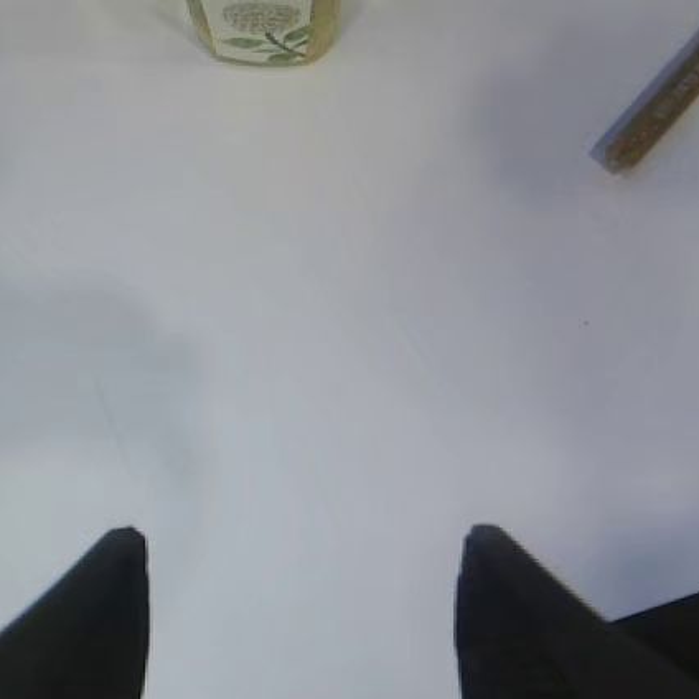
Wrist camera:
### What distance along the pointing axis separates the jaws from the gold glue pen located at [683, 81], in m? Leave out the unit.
0.256

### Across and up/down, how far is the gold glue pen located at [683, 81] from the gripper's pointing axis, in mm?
right 158, up 62

